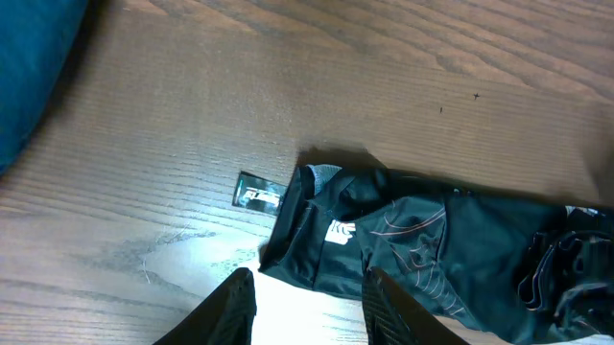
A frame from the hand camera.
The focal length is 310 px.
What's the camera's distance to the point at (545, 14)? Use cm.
29.7 centimeters

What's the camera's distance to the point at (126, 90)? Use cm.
25.9 centimeters

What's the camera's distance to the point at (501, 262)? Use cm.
32.1 centimeters

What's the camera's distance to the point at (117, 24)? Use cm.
25.1 centimeters

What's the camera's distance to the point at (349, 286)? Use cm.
30.5 centimeters

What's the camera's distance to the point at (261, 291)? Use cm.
30.4 centimeters

